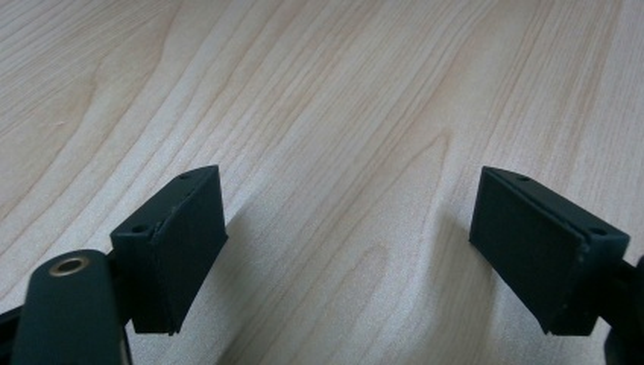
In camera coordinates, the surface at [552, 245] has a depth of 2.6 inches.
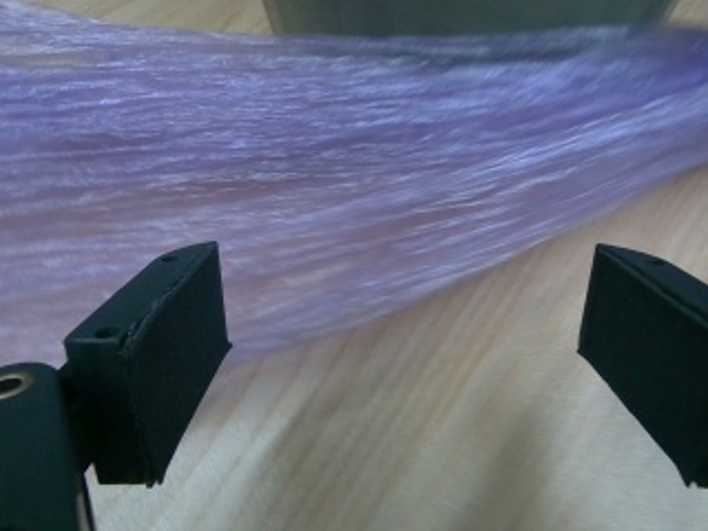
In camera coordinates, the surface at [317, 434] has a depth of 4.7 inches.
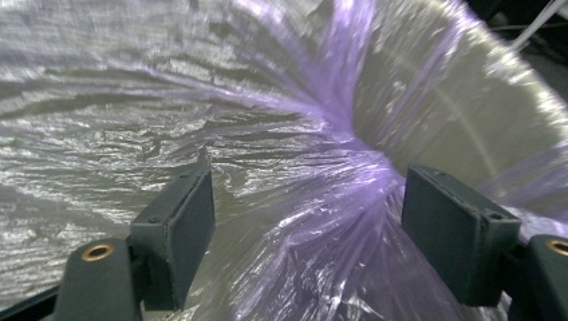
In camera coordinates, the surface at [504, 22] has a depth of 61.8 inches.
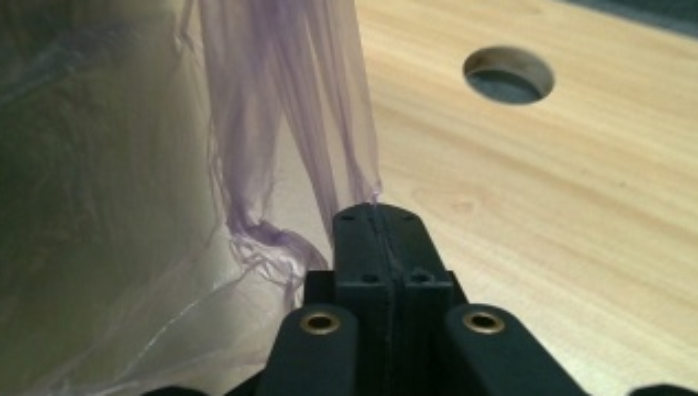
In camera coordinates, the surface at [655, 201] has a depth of 8.7 inches.
